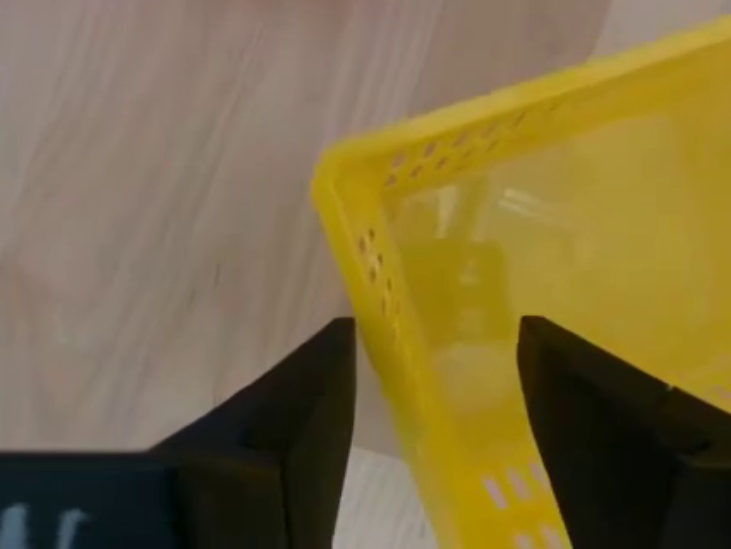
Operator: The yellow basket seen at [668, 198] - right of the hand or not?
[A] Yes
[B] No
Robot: A
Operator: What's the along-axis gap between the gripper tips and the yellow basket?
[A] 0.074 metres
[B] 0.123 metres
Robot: A
